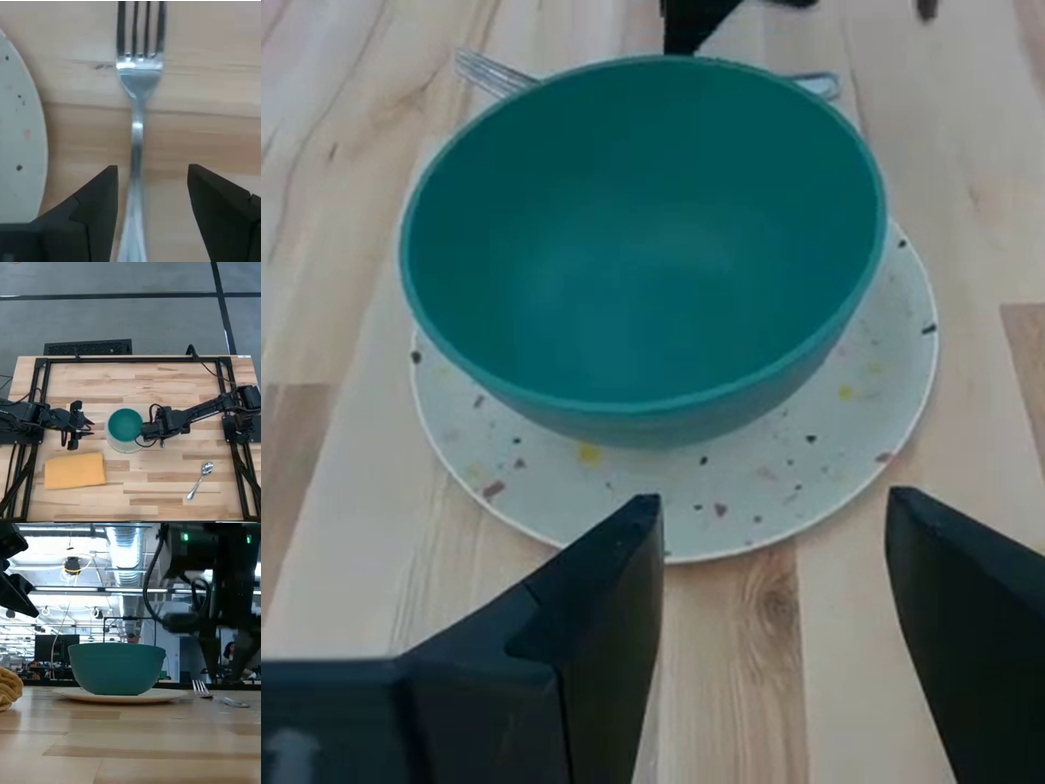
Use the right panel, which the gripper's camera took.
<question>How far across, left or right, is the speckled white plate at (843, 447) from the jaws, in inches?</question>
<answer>Right: 1.5in</answer>
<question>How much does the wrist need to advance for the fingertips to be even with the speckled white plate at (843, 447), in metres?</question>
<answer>0.129m</answer>
